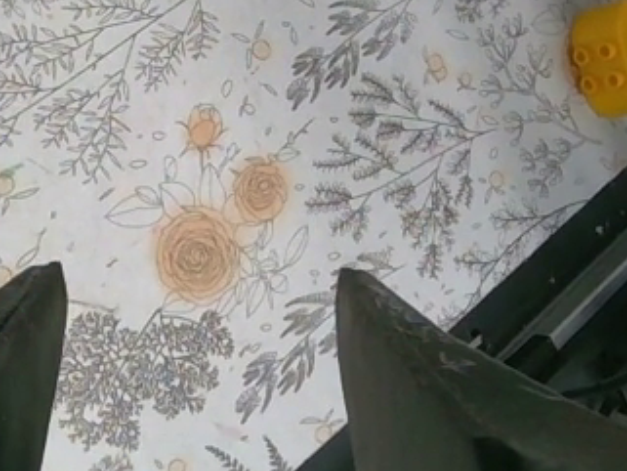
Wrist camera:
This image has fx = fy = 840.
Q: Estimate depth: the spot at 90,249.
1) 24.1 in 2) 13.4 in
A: 2) 13.4 in
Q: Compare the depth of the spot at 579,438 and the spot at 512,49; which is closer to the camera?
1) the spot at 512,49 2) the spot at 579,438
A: 2) the spot at 579,438
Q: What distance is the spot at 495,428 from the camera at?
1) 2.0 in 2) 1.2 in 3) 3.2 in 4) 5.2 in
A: 3) 3.2 in
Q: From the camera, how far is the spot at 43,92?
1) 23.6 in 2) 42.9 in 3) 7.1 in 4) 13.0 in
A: 4) 13.0 in
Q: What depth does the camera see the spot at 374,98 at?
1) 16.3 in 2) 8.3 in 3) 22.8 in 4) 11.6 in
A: 1) 16.3 in
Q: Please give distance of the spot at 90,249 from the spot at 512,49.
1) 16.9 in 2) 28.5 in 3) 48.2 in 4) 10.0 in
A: 4) 10.0 in
